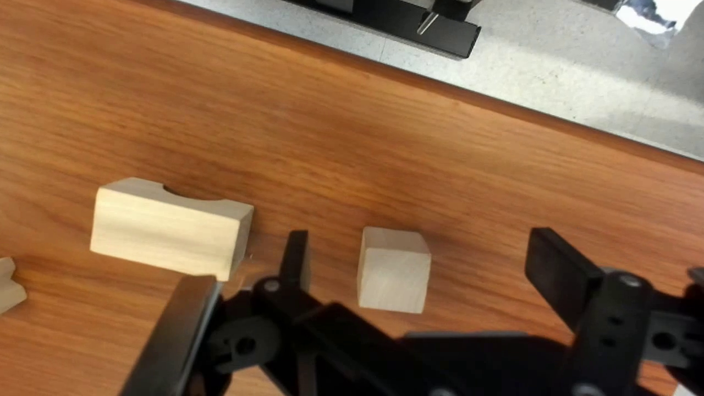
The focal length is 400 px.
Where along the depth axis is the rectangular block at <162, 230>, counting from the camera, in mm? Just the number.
182
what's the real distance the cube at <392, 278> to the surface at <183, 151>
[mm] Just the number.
117
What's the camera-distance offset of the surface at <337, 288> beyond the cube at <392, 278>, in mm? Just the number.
30
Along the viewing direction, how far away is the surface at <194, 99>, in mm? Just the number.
191
